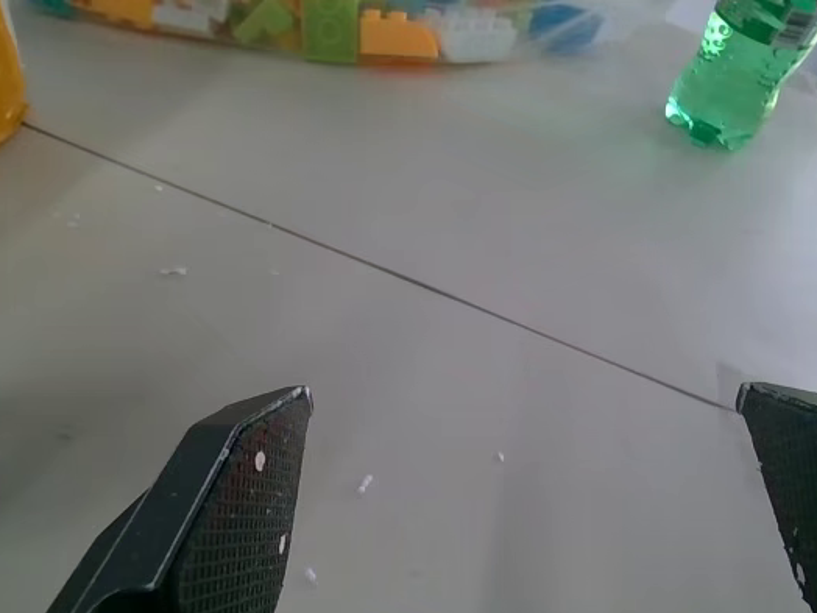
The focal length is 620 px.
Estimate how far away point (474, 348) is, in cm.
27.6
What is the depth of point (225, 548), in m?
0.068
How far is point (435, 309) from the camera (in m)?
0.285
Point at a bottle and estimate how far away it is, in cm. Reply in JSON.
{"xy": [755, 42], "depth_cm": 37.7}
